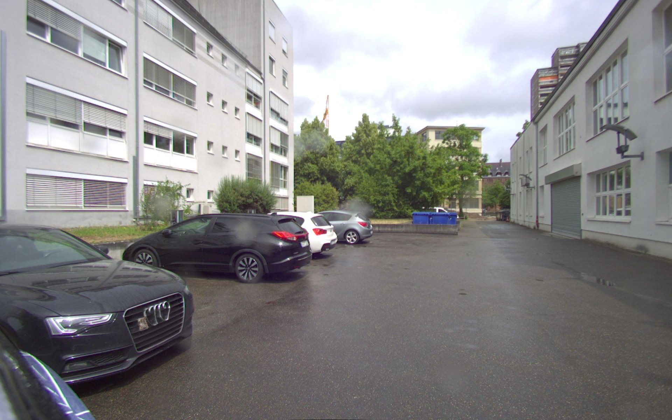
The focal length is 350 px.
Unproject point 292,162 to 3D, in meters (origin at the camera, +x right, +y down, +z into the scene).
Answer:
(-4.01, -4.64, 36.43)

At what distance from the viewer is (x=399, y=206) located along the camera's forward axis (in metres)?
29.0

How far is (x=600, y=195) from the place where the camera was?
16.2 m

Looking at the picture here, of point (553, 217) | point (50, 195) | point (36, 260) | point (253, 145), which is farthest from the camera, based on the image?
point (253, 145)

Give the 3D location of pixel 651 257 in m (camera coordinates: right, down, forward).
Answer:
(9.38, 1.38, 10.22)

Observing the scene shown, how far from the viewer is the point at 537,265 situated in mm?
9264

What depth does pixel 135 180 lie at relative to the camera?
16.5 metres

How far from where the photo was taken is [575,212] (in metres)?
18.7

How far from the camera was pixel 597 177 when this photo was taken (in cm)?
1652

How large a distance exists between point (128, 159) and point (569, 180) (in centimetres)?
2313

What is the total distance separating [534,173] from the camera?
28.6 metres

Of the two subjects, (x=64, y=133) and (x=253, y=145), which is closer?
(x=64, y=133)

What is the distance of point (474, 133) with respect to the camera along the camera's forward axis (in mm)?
55256

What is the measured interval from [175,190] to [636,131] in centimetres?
1766

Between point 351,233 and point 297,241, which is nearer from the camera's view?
point 297,241

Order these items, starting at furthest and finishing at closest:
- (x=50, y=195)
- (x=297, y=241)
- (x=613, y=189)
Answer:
(x=613, y=189) > (x=50, y=195) > (x=297, y=241)

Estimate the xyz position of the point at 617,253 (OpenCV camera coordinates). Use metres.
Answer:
(9.28, 1.42, 11.28)

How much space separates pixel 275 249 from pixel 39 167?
10757 mm

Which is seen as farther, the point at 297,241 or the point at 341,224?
the point at 341,224

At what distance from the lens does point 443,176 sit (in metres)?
29.9

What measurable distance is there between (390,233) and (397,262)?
10.3 metres

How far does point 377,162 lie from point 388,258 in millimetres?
19586

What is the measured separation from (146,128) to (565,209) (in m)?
23.7
